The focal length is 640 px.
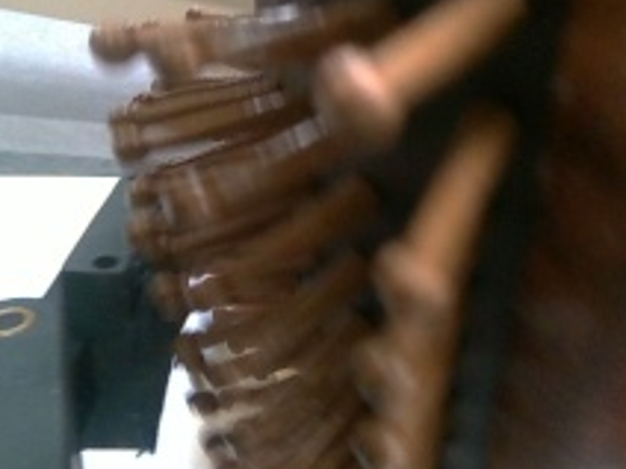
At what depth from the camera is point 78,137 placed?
62.83 inches

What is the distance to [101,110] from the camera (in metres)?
1.645

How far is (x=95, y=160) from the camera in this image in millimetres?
1544

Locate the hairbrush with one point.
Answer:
[473,213]

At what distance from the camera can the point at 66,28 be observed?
145.5 cm

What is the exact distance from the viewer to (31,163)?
1420 mm
